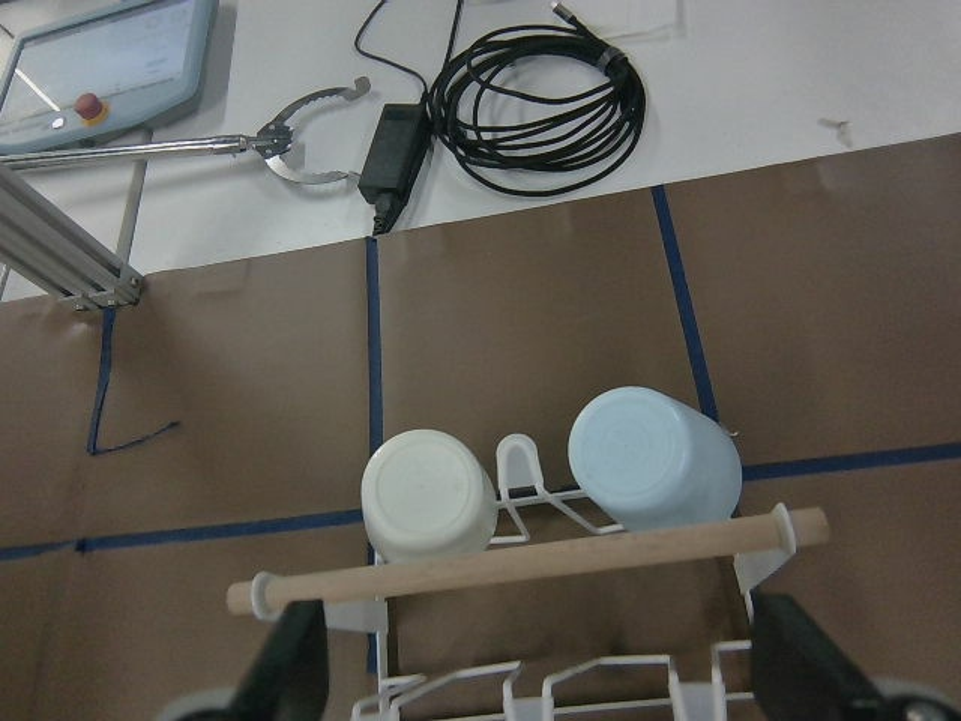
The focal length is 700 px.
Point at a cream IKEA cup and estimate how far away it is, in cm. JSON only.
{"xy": [428, 503], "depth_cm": 32.2}
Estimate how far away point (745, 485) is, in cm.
44.7
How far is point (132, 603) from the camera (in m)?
0.501
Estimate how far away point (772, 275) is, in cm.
50.3
